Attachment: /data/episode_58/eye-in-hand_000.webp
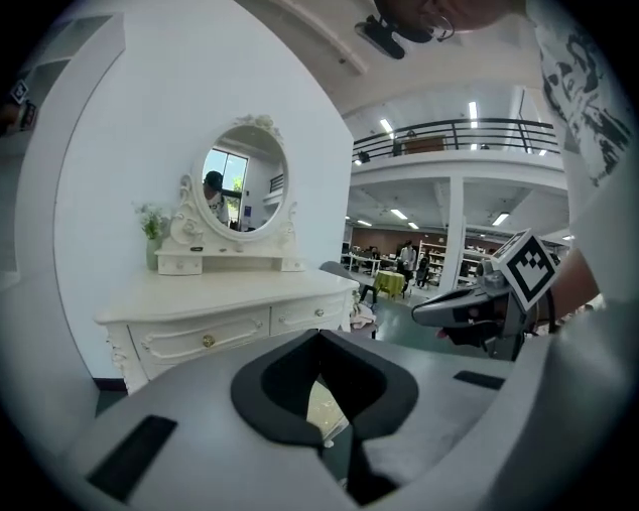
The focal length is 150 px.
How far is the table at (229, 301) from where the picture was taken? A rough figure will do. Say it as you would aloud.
thirty-seven centimetres

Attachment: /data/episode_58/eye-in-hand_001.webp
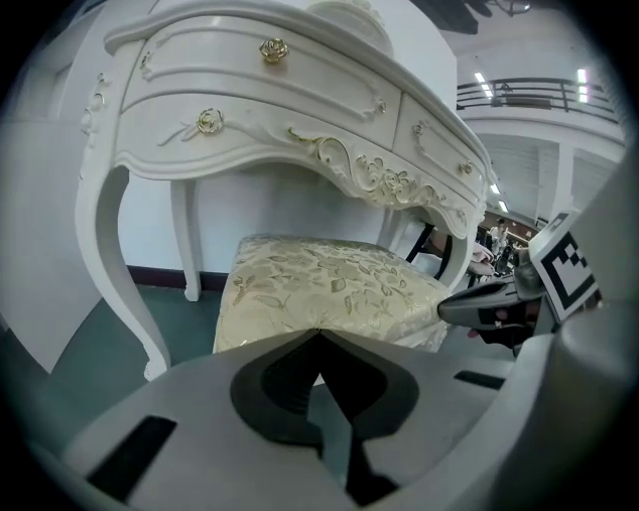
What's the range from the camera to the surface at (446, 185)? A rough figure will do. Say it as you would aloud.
twenty-six centimetres

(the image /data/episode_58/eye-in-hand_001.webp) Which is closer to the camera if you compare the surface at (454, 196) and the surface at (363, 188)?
the surface at (363, 188)

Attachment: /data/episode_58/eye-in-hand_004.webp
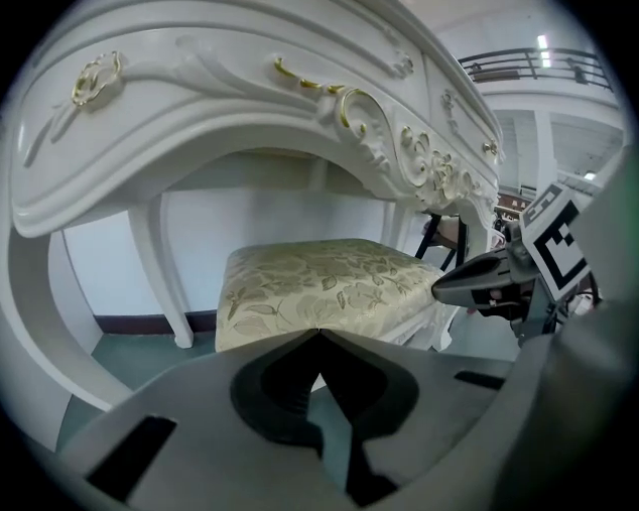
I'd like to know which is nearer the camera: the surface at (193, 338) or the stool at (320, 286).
the stool at (320, 286)

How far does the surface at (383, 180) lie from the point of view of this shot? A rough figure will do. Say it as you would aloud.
eleven centimetres

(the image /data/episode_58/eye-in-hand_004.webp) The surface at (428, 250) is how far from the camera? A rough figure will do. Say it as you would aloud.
sixty-six centimetres

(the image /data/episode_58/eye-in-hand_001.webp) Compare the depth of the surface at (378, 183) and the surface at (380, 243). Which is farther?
the surface at (380, 243)

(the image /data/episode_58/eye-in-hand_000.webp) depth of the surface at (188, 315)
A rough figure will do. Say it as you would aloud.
twenty-eight centimetres

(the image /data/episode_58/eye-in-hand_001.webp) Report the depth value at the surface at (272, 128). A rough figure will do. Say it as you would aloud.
fourteen centimetres

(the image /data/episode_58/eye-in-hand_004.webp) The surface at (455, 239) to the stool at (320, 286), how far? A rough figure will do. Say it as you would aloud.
sixty-six centimetres

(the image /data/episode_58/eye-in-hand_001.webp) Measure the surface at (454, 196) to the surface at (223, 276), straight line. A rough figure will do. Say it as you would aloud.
ninety centimetres

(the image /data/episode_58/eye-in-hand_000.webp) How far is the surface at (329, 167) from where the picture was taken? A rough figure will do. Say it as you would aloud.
one hundred eight centimetres

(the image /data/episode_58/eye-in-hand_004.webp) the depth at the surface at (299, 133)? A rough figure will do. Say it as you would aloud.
seven centimetres

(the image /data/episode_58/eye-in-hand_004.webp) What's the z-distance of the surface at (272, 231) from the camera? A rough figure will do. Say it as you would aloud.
fifty-two centimetres

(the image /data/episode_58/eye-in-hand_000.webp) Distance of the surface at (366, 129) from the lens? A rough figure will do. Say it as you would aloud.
four hundred fourteen centimetres

